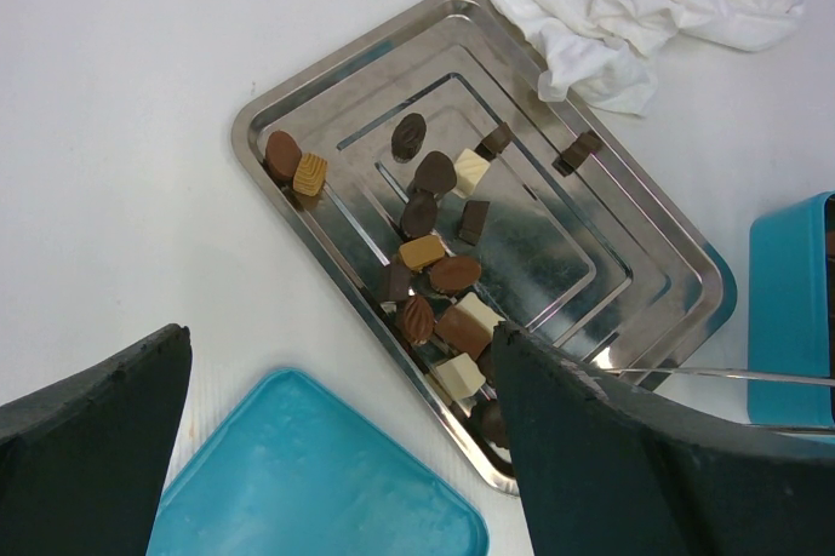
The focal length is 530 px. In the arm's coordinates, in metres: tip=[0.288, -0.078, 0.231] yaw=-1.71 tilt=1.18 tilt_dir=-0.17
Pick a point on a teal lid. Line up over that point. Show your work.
Teal lid: at (309, 485)
Where the gripper would land: (315, 385)
Offset right in the image ≈ -0.003 m
Offset up in the image ≈ -0.063 m
Image right, in the arm's axes = (cos(yaw), sin(yaw)) = (cos(-1.71), sin(-1.71)) = (-0.139, -0.990)
Image up, in the arm's axes = (-sin(yaw), cos(yaw)) = (0.990, -0.139)
Move = offset right × image right + offset up × image up = -0.003 × (-0.139, -0.990) + (-0.063) × (0.990, -0.139) = (-0.062, 0.012) m
Goal = tip + move = (0.288, -0.078) + (-0.062, 0.012) = (0.226, -0.066) m
Length of the move = √((-0.062)² + 0.012²) = 0.063 m
Lined up already (within 0.02 m)? 0.063 ≥ 0.02, so no
